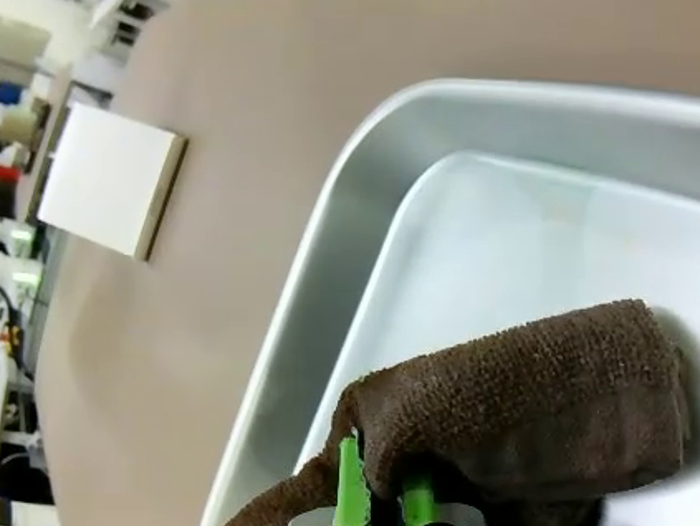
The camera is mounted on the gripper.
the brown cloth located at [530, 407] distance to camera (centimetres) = 11.9
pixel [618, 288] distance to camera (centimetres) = 14.7
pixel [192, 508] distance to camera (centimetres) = 31.1
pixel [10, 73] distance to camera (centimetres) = 484.2
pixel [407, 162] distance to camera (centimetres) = 21.7
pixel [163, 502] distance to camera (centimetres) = 34.7
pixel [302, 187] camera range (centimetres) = 30.0
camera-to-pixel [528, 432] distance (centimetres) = 11.9
